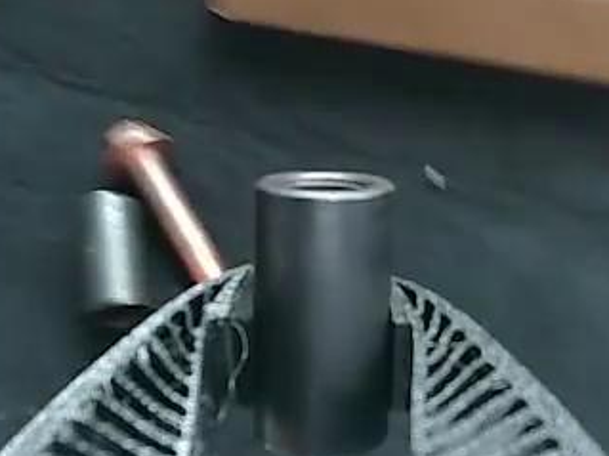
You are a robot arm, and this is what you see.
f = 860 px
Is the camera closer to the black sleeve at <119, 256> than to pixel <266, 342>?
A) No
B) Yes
A
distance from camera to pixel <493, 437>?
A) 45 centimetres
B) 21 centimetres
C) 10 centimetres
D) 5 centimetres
C
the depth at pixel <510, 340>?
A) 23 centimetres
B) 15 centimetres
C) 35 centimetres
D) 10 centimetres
A
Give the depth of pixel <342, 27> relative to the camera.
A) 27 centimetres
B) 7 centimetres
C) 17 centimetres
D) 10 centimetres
A
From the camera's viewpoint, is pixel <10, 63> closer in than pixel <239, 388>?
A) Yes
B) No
B
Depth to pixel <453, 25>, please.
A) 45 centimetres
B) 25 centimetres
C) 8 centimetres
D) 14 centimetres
B
